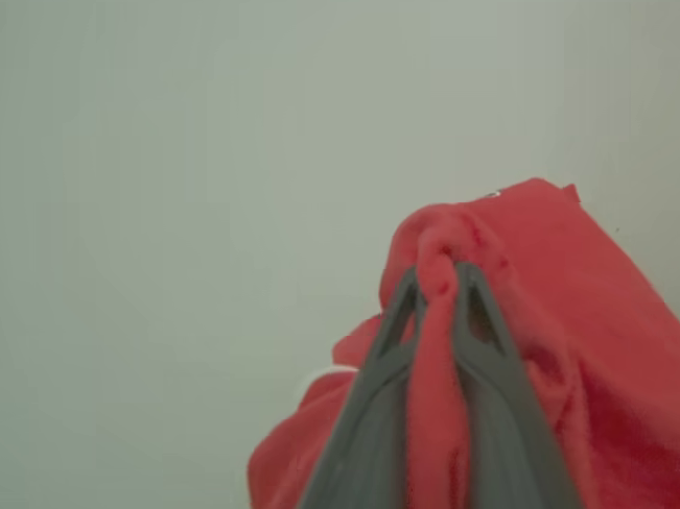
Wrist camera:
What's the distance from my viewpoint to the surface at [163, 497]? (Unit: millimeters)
399 millimeters

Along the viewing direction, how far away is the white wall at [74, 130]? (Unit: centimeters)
35.0 centimeters

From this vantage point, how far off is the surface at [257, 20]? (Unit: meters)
0.385 meters

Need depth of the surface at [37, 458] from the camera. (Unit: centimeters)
36.2 centimeters

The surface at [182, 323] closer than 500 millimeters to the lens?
yep

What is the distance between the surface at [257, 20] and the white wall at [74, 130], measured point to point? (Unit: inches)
5.7 inches

